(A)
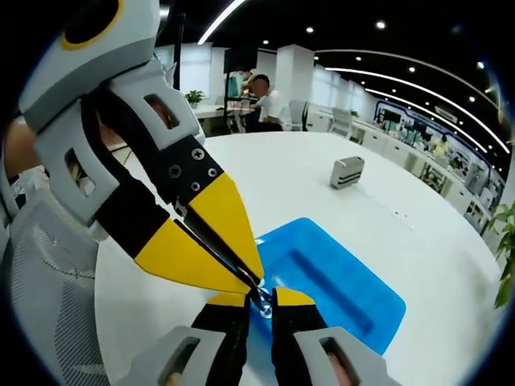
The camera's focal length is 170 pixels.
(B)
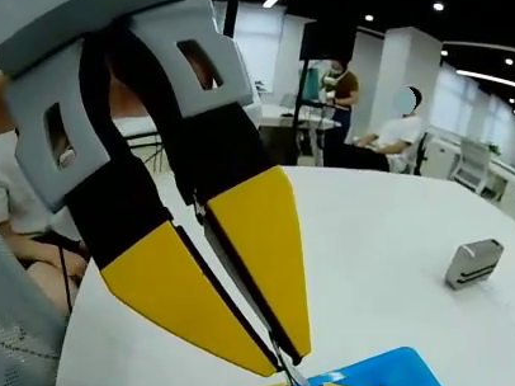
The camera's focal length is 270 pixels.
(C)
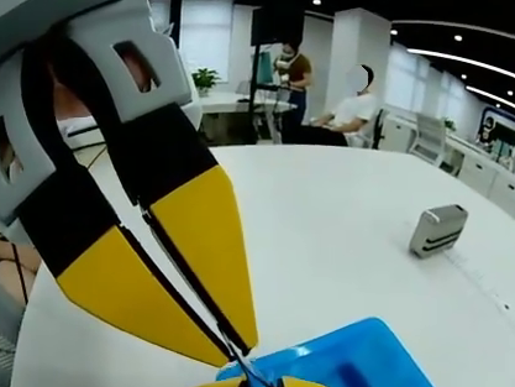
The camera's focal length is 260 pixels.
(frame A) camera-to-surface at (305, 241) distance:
0.217m
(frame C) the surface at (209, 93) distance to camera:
3.196m
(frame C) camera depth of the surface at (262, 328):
0.210m
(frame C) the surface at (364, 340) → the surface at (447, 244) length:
0.293m
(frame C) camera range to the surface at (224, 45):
3.837m
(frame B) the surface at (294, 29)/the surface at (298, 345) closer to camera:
The surface at (298, 345)
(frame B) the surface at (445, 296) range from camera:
0.285m
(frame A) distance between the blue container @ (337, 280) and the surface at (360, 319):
0.062m
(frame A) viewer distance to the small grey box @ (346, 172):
0.369m
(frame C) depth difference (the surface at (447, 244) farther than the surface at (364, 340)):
0.179m
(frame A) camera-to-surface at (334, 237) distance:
0.261m
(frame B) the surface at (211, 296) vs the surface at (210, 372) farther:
The surface at (210, 372)
